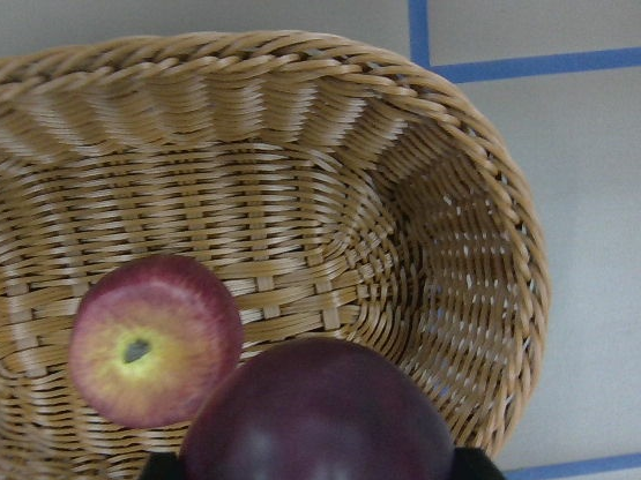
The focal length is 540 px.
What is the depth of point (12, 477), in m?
0.285
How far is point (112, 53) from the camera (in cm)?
21.0
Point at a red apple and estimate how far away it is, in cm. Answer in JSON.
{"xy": [157, 335], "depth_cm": 22.3}
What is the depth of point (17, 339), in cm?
28.8
